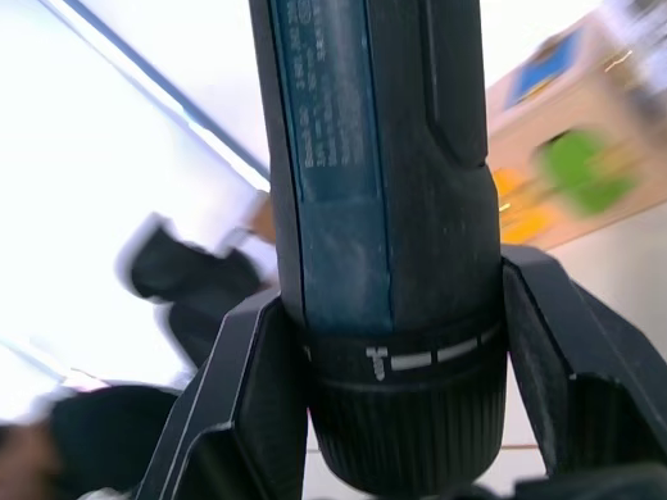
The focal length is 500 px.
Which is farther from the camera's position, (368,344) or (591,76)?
(591,76)

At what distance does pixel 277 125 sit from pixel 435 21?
0.086 ft

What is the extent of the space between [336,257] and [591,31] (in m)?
0.344

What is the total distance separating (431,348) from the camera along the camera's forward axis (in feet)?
0.239

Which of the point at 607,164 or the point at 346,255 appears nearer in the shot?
the point at 346,255

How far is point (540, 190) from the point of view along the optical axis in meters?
0.359

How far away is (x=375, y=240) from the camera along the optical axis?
0.227 feet

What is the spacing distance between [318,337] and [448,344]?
1.9 centimetres

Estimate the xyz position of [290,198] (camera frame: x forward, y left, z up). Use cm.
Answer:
(7.4, 0.6, 0.8)

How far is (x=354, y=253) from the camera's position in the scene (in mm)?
71

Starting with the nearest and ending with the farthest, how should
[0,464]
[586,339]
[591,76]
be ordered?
[586,339]
[591,76]
[0,464]

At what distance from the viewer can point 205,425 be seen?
0.061 m

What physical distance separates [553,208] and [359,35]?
0.341 meters

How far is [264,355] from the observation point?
72mm

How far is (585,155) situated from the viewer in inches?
13.39

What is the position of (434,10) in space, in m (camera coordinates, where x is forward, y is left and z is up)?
(0.066, -0.013, 0.032)

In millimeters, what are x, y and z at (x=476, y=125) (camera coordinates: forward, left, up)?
(72, -21, 18)

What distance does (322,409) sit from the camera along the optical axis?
0.083 meters

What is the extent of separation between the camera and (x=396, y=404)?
7.6cm

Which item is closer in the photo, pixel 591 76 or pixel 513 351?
pixel 513 351

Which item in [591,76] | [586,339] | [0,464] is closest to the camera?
[586,339]

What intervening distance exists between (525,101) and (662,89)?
0.280 ft
